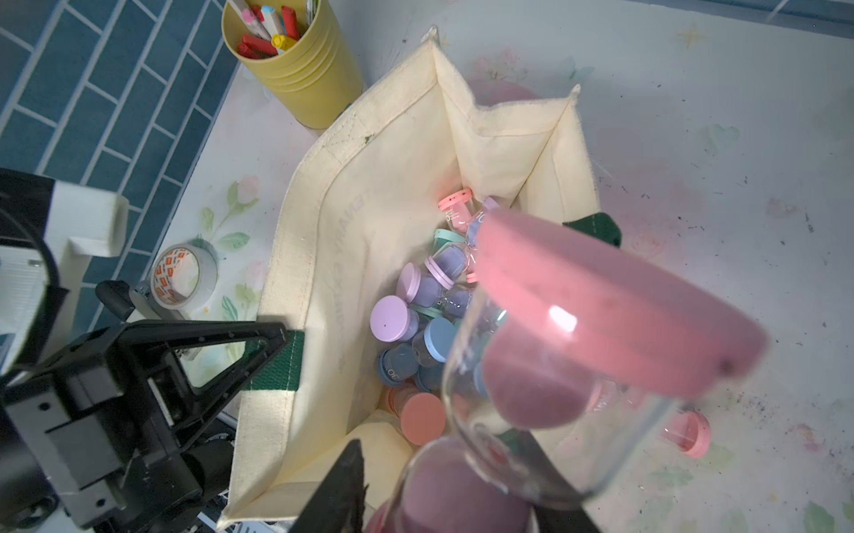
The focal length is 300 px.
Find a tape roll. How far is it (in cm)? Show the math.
Pixel: (185, 267)
Edges: (151, 275), (217, 278)
Span in the image = sqrt((217 - 151)^2 + (278 - 275)^2) = 66 px
Actual span: about 10.3 cm
Distance from the camera = focal length * actual span / span in the image = 300 * 10.3 / 66 = 46.8 cm
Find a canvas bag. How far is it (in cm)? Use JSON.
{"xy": [413, 145], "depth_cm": 25.3}
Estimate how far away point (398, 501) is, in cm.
6.8
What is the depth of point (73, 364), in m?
0.13
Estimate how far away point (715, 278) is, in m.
0.35
